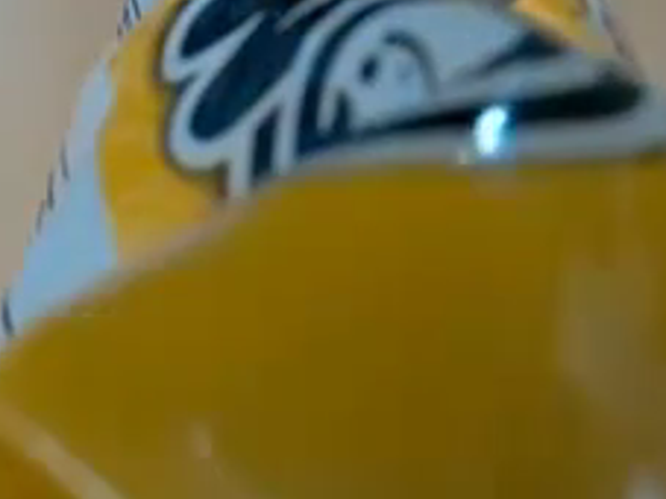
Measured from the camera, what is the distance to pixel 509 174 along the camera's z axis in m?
0.060

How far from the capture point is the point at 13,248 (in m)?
0.281

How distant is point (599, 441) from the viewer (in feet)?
0.182

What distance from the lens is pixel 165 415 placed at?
5.5 cm

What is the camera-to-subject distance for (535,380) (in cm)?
5.6

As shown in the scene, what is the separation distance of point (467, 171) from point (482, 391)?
13 mm

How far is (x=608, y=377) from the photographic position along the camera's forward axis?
0.056m

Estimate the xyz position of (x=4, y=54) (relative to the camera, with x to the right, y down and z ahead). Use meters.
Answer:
(-0.118, -0.070, 0.335)

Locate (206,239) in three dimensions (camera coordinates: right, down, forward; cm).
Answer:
(-0.8, -0.1, 5.9)

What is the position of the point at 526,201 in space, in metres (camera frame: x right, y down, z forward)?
(0.011, -0.003, 0.059)

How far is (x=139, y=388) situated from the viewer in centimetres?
5.6

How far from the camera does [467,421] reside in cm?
5.5

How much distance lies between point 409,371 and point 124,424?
0.017 meters

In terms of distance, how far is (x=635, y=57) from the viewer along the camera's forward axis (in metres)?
0.343
